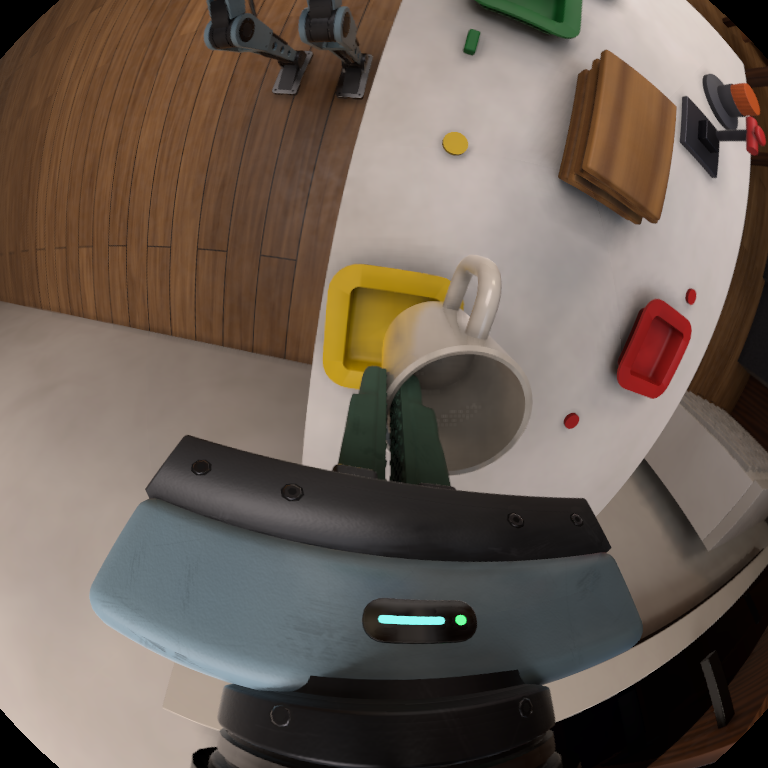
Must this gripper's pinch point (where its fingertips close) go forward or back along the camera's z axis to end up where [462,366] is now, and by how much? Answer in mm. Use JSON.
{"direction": "forward", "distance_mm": 67}

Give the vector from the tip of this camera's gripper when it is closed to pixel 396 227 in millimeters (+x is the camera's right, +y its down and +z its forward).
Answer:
(10, -149, 107)

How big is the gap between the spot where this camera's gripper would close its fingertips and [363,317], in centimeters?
16.6

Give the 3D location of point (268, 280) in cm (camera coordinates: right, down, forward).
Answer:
(-41.8, -37.5, 100.0)

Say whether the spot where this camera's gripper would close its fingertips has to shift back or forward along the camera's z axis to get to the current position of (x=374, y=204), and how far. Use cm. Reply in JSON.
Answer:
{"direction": "forward", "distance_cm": 9.7}

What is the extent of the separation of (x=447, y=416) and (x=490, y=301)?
9.5cm

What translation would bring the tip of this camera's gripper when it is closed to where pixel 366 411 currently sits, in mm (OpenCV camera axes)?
(-9, 9, -43)

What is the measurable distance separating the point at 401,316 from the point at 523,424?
0.10m

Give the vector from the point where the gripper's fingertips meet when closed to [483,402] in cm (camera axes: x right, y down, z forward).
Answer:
(6.1, 1.0, 3.3)

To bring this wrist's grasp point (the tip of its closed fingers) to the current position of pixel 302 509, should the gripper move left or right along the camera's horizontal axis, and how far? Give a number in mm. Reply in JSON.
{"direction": "left", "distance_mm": 18}

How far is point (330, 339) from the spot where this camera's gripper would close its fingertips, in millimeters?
150

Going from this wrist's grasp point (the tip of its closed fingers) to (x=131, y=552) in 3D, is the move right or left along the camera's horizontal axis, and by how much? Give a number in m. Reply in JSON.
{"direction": "left", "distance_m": 0.044}

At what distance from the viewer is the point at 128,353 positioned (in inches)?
35.45

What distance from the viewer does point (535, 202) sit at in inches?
9.40

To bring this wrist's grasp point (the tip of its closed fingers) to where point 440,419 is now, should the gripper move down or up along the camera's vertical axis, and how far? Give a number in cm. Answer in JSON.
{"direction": "down", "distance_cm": 2.2}

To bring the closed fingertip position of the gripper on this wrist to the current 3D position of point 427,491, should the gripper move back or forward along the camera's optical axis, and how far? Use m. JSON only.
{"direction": "back", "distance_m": 0.088}

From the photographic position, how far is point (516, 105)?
0.615ft

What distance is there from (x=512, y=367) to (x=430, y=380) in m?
0.10

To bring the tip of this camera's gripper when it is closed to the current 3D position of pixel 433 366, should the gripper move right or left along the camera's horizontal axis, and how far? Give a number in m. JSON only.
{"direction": "right", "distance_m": 0.034}

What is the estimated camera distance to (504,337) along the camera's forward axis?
0.31m
